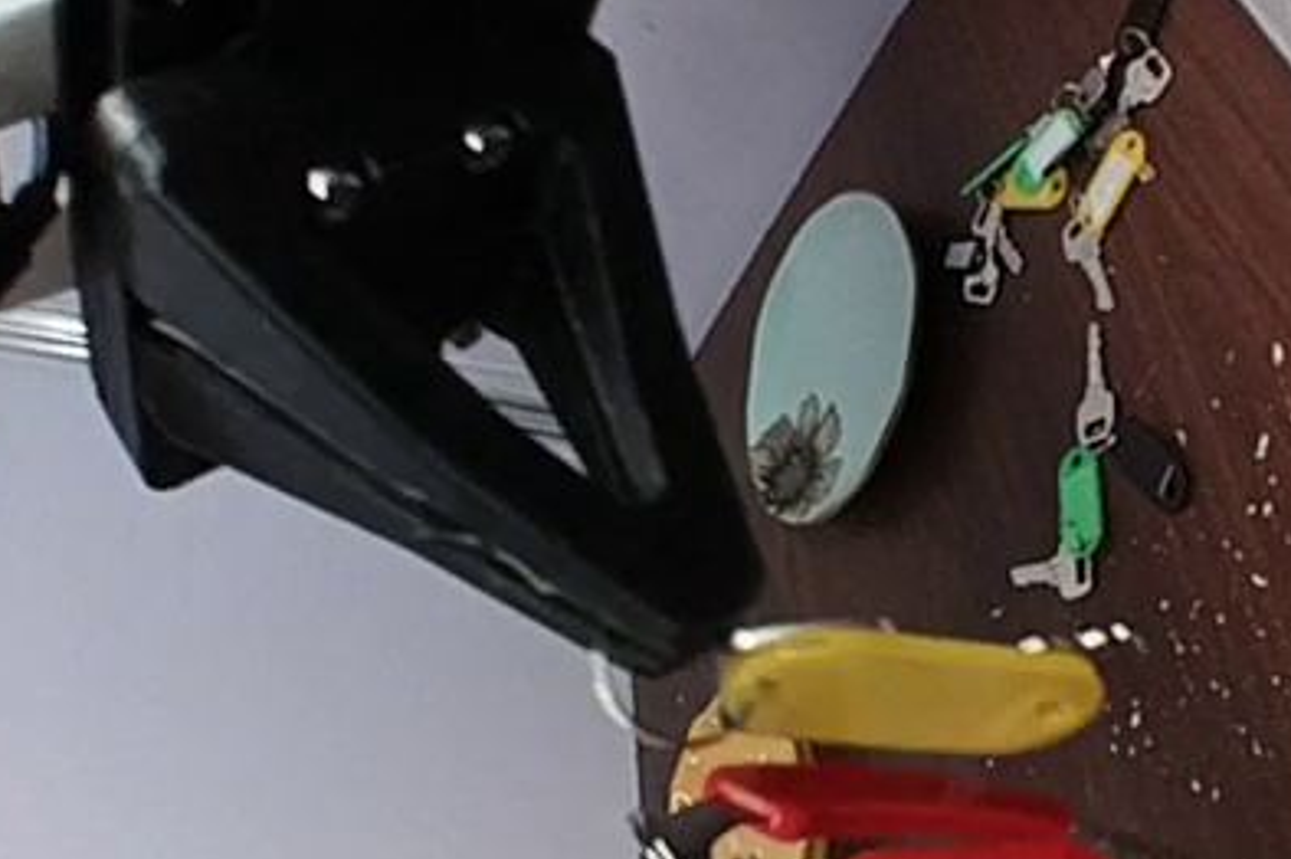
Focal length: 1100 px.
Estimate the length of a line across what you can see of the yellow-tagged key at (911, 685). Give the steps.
Actual size: about 1.3 cm
Edges: (907, 749), (915, 638)
Size in the image = sqrt((915 - 907)^2 + (749 - 638)^2) = 111 px
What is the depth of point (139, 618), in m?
0.77
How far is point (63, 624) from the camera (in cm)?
74.0
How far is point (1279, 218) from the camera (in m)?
0.36
